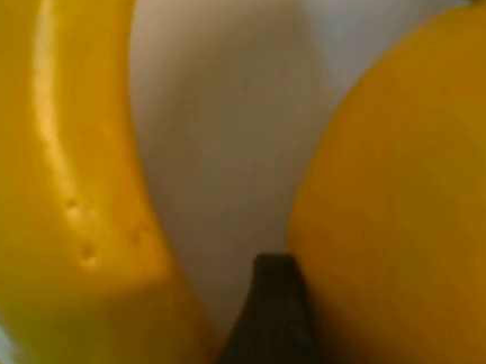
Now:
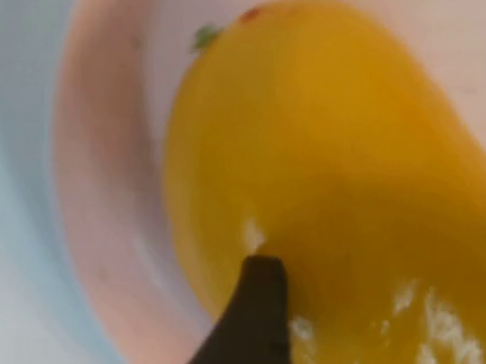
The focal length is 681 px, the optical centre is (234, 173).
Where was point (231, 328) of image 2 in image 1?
on the gripper
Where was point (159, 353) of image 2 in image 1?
out of view
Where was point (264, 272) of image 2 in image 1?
on the gripper
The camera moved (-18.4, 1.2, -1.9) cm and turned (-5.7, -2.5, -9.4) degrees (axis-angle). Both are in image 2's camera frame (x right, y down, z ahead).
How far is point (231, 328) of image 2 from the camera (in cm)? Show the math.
Same point in image 1: it moves with the camera, so can't triangulate
Estimated depth ≈ 9.1 cm
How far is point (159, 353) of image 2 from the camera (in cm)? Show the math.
Same point in image 1: out of view, so can't triangulate
Estimated depth ≈ 18.4 cm
